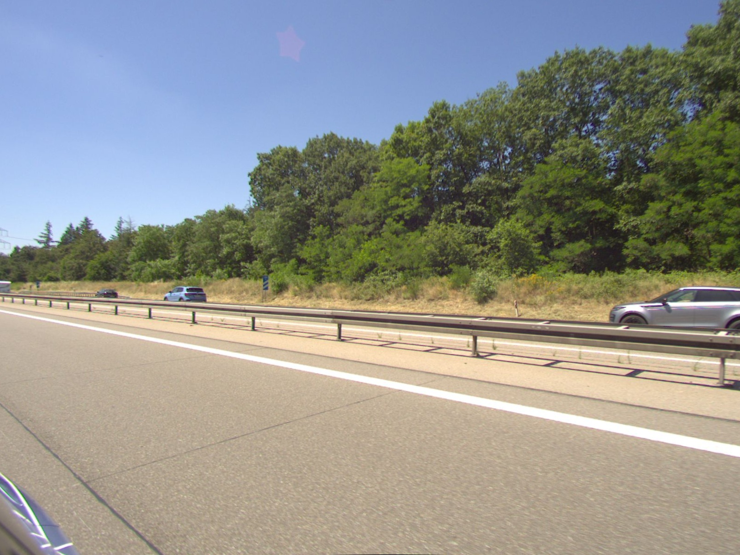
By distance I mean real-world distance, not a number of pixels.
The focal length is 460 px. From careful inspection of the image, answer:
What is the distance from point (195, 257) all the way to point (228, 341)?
70.3 meters

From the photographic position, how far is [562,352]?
9062 mm

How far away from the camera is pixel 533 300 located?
29262mm

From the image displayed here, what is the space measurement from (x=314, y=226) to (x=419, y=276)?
2530cm

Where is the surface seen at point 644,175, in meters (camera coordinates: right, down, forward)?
(21.45, -7.77, 35.06)

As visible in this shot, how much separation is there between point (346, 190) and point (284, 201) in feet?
31.2

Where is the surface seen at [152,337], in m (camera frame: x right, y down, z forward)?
(-5.96, 1.60, 13.02)

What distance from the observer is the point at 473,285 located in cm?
3168

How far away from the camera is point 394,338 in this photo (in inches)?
487

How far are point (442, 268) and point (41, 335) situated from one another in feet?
97.7

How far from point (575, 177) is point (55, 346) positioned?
37.6 m

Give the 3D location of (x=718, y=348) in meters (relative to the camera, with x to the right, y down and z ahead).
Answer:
(4.64, 0.92, 5.94)

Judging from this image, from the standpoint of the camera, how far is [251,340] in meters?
11.7

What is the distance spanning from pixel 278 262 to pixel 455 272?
1198 inches

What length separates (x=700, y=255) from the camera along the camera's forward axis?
3376 centimetres

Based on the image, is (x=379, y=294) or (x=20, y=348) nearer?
(x=20, y=348)

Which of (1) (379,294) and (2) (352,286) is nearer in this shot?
(1) (379,294)

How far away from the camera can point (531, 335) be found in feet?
25.3

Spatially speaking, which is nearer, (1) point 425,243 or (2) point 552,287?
(2) point 552,287

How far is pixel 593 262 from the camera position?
38.6m

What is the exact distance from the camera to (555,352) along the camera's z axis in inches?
379

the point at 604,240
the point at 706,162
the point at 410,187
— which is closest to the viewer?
the point at 706,162

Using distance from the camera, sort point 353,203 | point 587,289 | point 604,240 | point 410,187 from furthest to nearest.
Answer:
1. point 353,203
2. point 410,187
3. point 604,240
4. point 587,289
